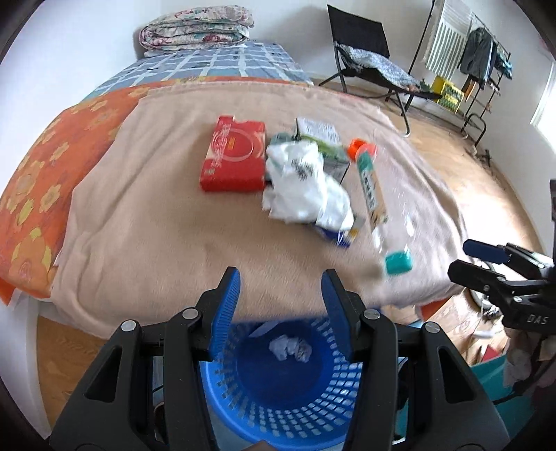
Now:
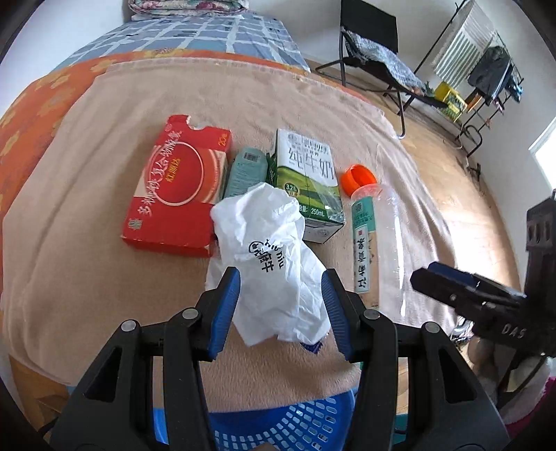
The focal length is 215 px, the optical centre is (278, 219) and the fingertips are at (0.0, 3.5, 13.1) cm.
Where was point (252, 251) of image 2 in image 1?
[293, 166]
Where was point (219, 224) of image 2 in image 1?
[272, 155]
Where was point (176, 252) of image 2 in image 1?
[240, 187]
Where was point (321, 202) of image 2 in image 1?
[332, 151]
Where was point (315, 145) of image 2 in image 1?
[323, 125]
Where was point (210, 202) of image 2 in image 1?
[260, 157]
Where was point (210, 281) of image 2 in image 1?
[266, 203]
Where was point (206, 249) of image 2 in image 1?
[262, 181]
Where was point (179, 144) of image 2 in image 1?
[231, 131]
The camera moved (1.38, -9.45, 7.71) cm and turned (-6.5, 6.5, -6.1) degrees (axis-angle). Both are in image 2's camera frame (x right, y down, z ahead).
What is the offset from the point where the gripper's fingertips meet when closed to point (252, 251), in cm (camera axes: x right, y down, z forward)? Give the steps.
In image 1: (293, 166)
Lens distortion: small
Without the rotation = (293, 166) rotated by (6.5, -6.5, 6.1) degrees = (276, 140)
Disparity in y = 140 − 251 = -111 px
Pixels from centre = 140 − 219 = -79 px
Depth = (focal length × move down − pixels from centre × move ahead) / disparity = (215 × (-9.45) − (-79) × 7.71) / (-111) = (-2031.75 − (-609.09)) / (-111) = -1422.66 / (-111) = 12.8 cm
Right of the camera = (x − centre x) × depth / focal length = (252 − 278) × 12.8 / 215 = -1.5 cm
Down from the camera = (y − centre y) × depth / focal length = (251 − 219) × 12.8 / 215 = 1.9 cm
Offset = (right, down, depth) − fingertips = (-1.5, 1.9, 12.8) − (0.0, 3.5, 13.1) = (-1.5, -1.6, -0.3) cm
Would closing now pinch that exact spot? maybe
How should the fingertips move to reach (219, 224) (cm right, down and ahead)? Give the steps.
In image 1: (272, 155)
Lens distortion: small
Without the rotation = (272, 155) rotated by (6.5, -6.5, 6.1) degrees = (255, 125)
Disparity in y = 125 − 224 = -99 px
Pixels from centre = 125 − 219 = -94 px
Depth = (focal length × move down − pixels from centre × move ahead) / disparity = (215 × (-9.45) − (-94) × 7.71) / (-99) = (-2031.75 − (-724.74)) / (-99) = -1307.01 / (-99) = 13.2 cm
Right of the camera ≈ -3.8 cm
Down from the camera ≈ 0.4 cm
Offset = (right, down, depth) − fingertips = (-3.8, 0.4, 13.2) − (0.0, 3.5, 13.1) = (-3.8, -3.1, 0.1) cm
Would closing now pinch that exact spot? no
